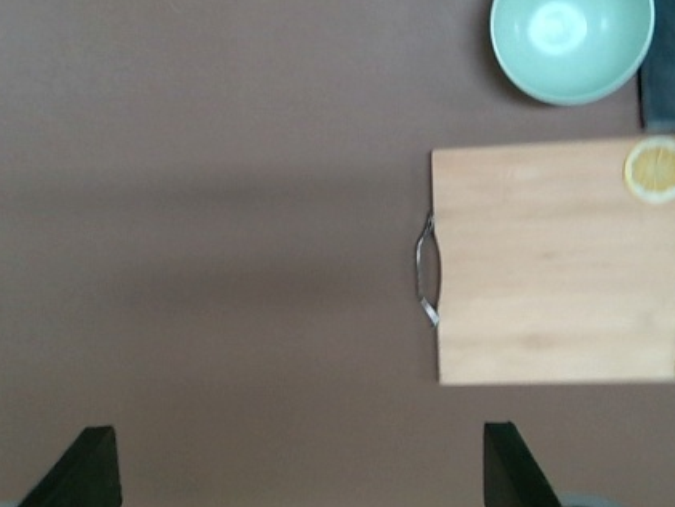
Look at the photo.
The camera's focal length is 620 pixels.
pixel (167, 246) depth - 63.9 cm
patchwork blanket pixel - not found
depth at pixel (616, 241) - 58.5 cm
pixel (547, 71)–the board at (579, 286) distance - 20.8 cm
